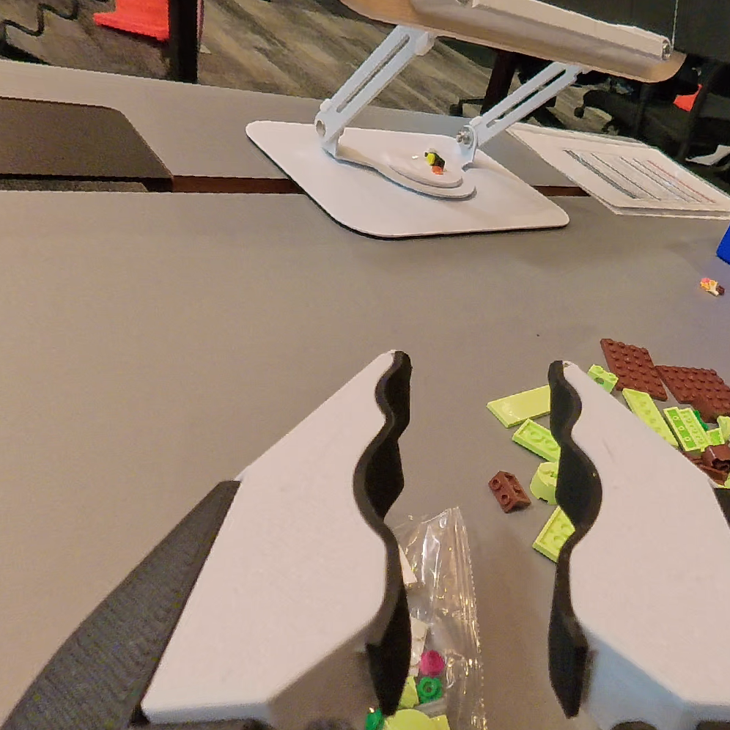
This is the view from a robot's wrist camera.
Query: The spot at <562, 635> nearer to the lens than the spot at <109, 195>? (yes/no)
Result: Yes.
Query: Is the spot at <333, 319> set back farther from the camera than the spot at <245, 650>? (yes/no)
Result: Yes.
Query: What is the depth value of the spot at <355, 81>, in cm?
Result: 41.2 cm.
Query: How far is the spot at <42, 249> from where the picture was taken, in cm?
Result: 30.6 cm.
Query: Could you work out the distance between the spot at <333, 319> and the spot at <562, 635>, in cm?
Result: 24.8 cm.
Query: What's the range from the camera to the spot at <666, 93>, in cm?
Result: 242.3 cm.
